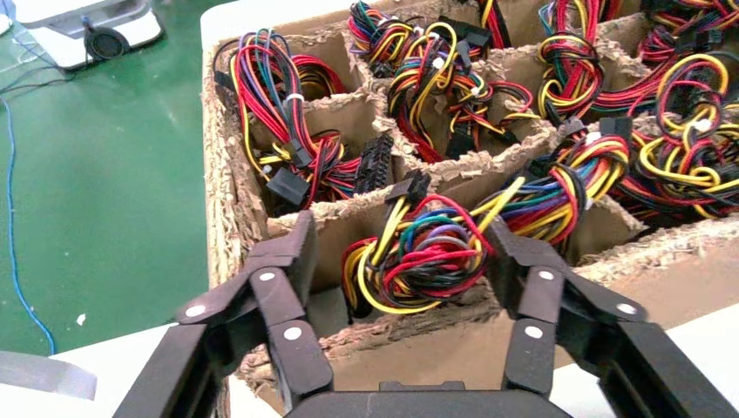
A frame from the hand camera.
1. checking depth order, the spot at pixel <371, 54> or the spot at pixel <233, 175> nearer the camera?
the spot at pixel <233, 175>
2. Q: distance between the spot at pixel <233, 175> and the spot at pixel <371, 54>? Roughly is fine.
13 centimetres
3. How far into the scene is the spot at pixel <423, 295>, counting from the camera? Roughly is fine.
17 centimetres
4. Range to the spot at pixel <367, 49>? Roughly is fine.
27 centimetres
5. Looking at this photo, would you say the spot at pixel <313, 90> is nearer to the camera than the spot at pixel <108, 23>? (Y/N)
Y
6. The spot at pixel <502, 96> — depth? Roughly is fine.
26 centimetres
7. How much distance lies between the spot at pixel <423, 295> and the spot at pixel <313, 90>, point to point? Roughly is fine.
20 centimetres
